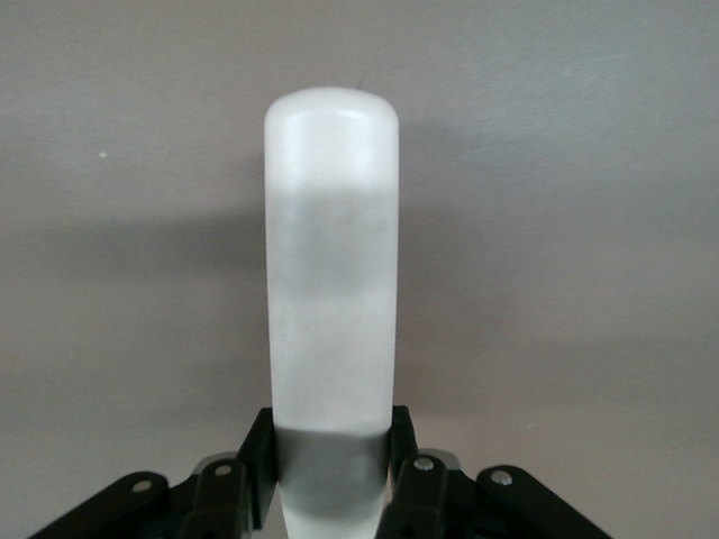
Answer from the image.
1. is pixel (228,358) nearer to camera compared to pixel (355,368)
No.
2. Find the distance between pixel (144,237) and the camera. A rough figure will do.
Estimated at 218 mm.
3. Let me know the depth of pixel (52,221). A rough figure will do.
That's 219 mm.
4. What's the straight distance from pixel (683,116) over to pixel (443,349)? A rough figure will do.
About 151 mm apart.
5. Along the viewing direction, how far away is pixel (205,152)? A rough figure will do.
Roughly 206 mm from the viewpoint.
